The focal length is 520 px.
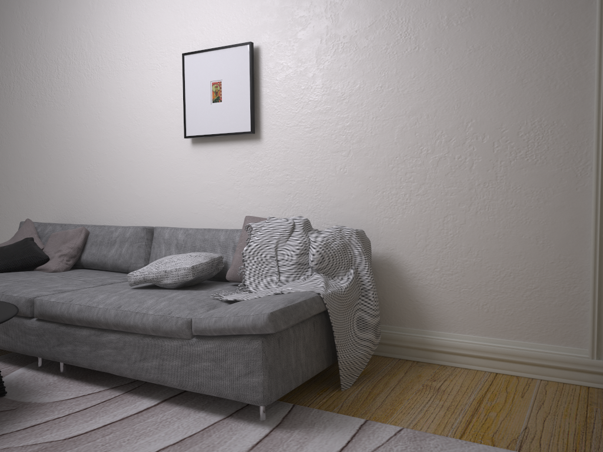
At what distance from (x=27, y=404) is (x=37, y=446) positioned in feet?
1.55

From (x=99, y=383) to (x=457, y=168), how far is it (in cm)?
216

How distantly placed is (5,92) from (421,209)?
155 inches

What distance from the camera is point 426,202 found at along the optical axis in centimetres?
289

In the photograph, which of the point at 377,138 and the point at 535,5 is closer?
the point at 535,5

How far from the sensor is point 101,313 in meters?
2.48

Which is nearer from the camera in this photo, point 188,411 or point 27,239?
point 188,411

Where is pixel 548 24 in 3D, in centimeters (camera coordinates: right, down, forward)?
(111, -99, 255)

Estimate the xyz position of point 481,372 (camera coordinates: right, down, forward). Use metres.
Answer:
(0.85, 0.78, 2.76)

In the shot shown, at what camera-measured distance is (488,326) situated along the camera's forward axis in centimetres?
278

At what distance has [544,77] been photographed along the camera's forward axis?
2.57 m

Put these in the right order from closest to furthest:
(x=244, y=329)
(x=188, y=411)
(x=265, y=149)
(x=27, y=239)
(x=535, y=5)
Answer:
(x=244, y=329) < (x=188, y=411) < (x=535, y=5) < (x=265, y=149) < (x=27, y=239)

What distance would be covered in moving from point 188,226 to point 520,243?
2.24m

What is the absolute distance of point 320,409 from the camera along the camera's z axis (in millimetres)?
2319

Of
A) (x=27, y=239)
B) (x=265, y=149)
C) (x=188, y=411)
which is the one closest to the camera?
(x=188, y=411)

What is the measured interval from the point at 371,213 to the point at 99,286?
63.2 inches

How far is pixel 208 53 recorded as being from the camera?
3458mm

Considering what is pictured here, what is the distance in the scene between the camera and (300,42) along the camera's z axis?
320 centimetres

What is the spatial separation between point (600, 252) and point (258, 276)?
168 centimetres

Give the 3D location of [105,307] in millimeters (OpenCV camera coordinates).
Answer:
(-1037, 388, 2498)

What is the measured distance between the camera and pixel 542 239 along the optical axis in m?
2.62

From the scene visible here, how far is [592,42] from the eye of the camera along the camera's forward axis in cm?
247

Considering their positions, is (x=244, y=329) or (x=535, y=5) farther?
(x=535, y=5)
